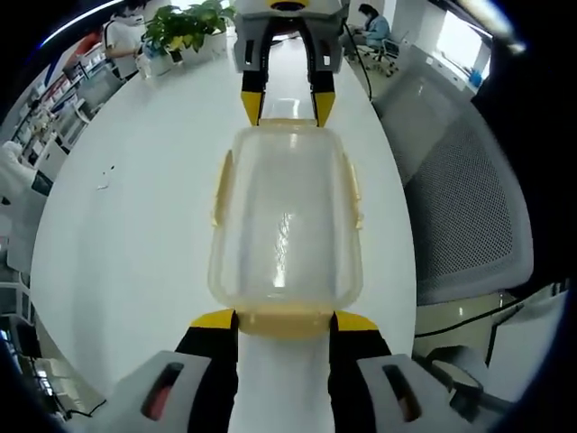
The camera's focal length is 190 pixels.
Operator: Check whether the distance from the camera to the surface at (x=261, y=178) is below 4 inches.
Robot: no
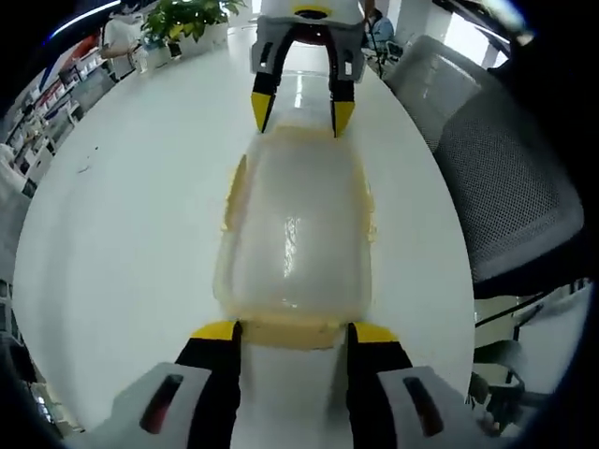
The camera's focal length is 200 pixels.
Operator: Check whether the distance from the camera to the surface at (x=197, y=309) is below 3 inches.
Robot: no
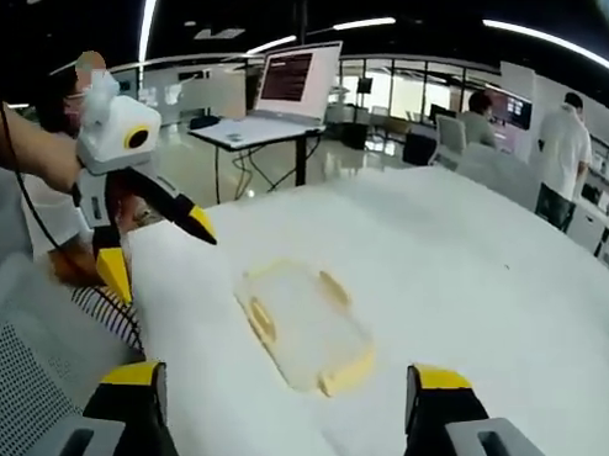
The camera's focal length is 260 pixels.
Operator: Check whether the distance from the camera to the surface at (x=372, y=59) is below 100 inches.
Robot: no
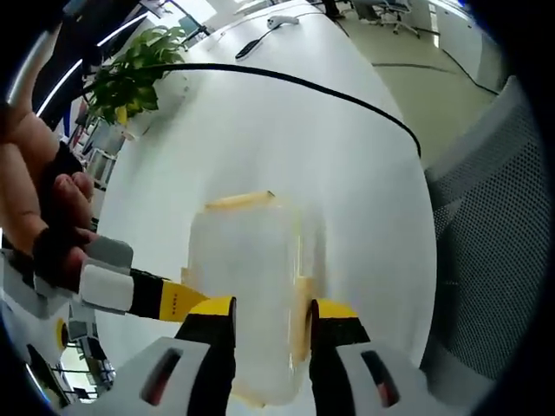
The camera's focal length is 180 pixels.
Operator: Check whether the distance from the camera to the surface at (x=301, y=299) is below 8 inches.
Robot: yes
